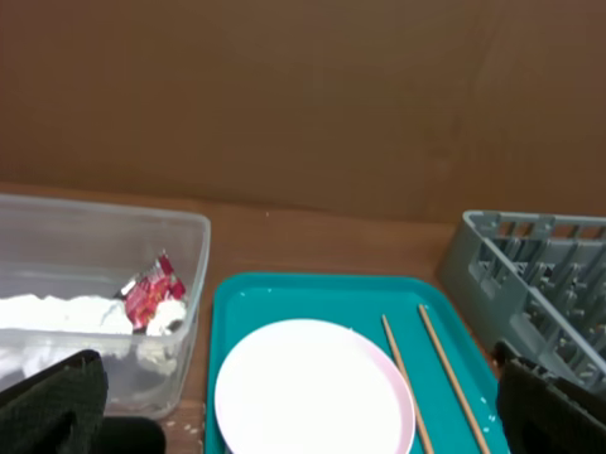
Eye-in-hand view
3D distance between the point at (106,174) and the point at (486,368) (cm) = 61.2
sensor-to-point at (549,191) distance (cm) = 73.9
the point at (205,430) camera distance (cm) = 35.6
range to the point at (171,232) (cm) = 45.5
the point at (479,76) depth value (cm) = 61.8
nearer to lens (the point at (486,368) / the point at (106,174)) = point at (486,368)
